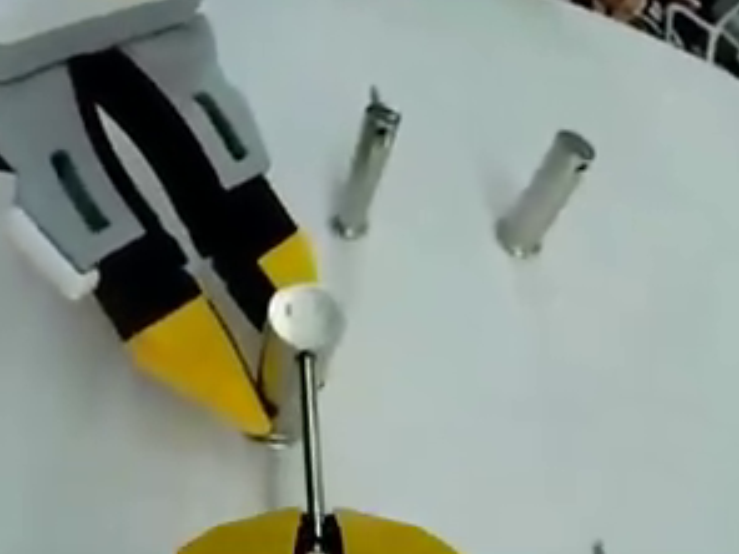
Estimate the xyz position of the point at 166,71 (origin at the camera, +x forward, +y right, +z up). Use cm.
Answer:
(14.7, -6.1, 6.5)

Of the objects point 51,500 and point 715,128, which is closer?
point 51,500

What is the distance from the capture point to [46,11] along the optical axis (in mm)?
96

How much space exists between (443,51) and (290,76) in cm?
13.3

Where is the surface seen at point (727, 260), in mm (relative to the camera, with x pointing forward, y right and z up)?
(316, 259, 11)

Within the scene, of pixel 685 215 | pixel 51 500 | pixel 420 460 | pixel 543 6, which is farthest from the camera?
pixel 543 6

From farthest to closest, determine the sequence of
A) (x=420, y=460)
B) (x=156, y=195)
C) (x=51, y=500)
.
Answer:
(x=156, y=195) > (x=420, y=460) > (x=51, y=500)

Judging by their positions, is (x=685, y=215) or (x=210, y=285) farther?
(x=685, y=215)

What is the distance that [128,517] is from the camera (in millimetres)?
140

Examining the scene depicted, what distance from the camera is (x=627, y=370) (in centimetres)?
23.0

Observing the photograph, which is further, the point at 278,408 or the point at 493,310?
the point at 493,310

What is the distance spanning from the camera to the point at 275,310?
4.95 inches

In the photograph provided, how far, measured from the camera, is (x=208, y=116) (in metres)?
0.15

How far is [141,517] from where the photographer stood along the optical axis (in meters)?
0.14

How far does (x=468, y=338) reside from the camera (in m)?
0.22

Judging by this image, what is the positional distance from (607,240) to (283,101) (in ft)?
0.66

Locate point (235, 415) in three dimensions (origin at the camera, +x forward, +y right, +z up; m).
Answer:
(0.140, -0.036, -0.039)

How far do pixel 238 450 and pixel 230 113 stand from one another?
110 mm

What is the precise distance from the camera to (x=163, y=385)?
17.0 centimetres

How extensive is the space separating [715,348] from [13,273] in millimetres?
356

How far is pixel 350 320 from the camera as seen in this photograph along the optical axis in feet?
0.68

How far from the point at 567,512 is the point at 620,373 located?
0.08 metres

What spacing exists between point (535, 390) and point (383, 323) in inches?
2.76
